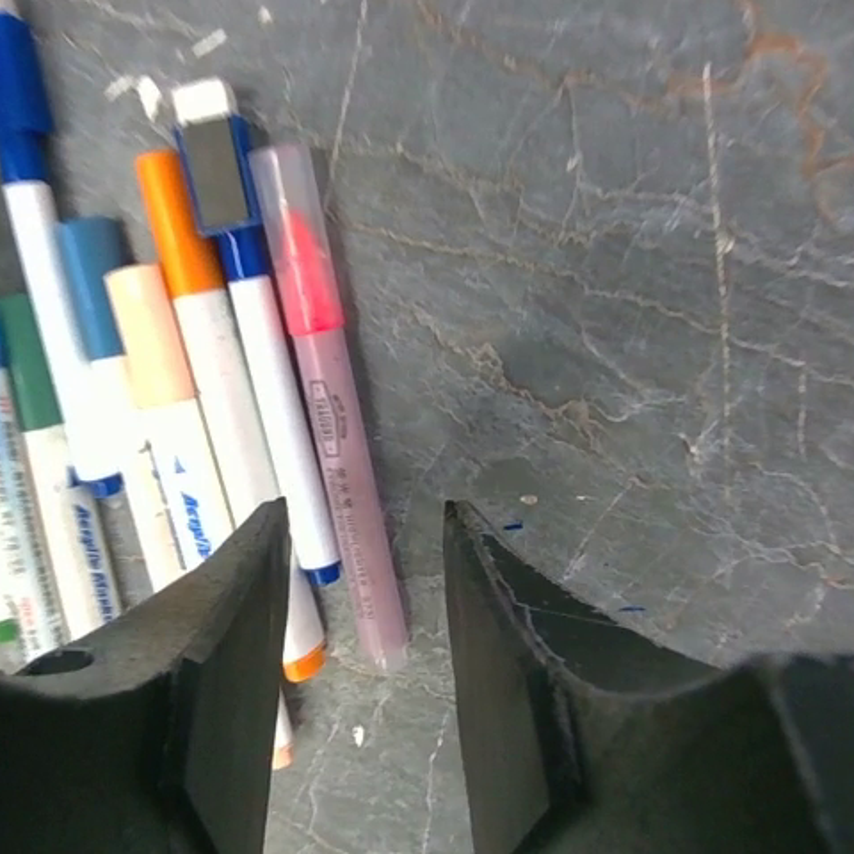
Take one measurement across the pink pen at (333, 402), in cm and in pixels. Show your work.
Actual size: about 12.3 cm
Edge pixels: (277, 146), (393, 669)
Size in pixels = sqrt((393 - 277)^2 + (669 - 146)^2) = 536 px
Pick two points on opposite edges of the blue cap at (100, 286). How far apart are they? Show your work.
Actual size: about 3.0 cm
Edge pixels: (87, 217), (115, 357)
Size in pixels = sqrt((115 - 87)^2 + (357 - 217)^2) = 143 px
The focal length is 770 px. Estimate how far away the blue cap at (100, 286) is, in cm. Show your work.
Depth = focal length * actual size / size in pixels = 770 * 3.0 / 143 = 16.2 cm
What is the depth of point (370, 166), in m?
0.16
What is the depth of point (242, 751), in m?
0.09
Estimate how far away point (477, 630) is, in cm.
9.5
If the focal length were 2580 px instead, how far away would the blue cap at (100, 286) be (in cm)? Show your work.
Depth = focal length * actual size / size in pixels = 2580 * 3.0 / 143 = 54.1 cm
